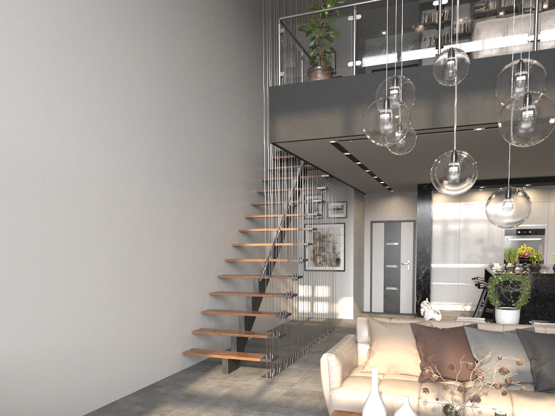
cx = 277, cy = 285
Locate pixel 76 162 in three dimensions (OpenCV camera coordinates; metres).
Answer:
(-1.76, -1.07, 4.15)

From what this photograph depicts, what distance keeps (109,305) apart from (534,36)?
468cm

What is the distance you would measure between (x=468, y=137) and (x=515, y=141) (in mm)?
3171

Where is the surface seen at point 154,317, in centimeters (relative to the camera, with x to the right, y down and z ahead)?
(-137, 36, 527)

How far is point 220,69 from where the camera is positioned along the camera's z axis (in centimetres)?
662

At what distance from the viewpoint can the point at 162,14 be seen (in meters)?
5.30

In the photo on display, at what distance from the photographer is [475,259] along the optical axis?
29.4ft

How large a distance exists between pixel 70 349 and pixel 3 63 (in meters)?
2.29

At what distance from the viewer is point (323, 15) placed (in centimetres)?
530

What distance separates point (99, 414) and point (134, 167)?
247cm

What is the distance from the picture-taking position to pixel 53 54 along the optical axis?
3898 mm

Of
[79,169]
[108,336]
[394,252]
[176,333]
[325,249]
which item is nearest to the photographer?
[79,169]

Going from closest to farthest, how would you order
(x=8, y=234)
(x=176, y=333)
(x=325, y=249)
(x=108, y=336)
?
(x=8, y=234), (x=108, y=336), (x=176, y=333), (x=325, y=249)

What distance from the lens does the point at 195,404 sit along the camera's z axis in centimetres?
455

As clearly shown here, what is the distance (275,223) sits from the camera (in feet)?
28.6

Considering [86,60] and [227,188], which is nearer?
[86,60]

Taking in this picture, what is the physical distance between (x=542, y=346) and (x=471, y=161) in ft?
6.71

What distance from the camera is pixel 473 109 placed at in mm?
4482

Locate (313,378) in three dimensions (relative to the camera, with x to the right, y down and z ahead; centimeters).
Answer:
(41, 107, 543)

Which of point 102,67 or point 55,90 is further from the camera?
point 102,67

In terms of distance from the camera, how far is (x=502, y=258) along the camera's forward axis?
28.8 ft

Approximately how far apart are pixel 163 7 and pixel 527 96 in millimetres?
4626
